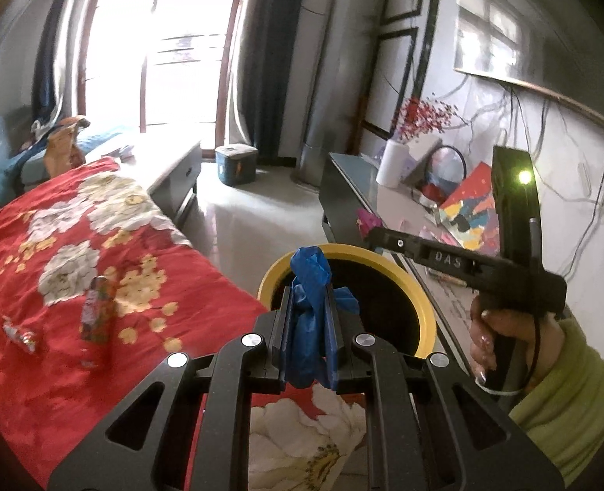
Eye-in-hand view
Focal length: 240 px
Operator: If I drew a straight line from the crumpled blue plastic bag at (310, 278) to the surface at (179, 253), how long would it be, in millimeters? A rough figure will do. Spell it out. Answer null if you can't see it.
Robot: two hundred seventeen millimetres
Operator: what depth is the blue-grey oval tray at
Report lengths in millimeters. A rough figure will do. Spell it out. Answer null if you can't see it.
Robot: null
Operator: Depth of the surface at (291, 96) from the viewer, in millimeters? A rough figure will do. Spell it out.
Robot: one thousand six hundred sixty-five millimetres
Operator: Point to the yellow-rimmed black bin. Answer null if you can't see it.
Robot: (419, 298)
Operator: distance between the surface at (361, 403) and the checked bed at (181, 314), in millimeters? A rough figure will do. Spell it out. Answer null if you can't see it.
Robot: null
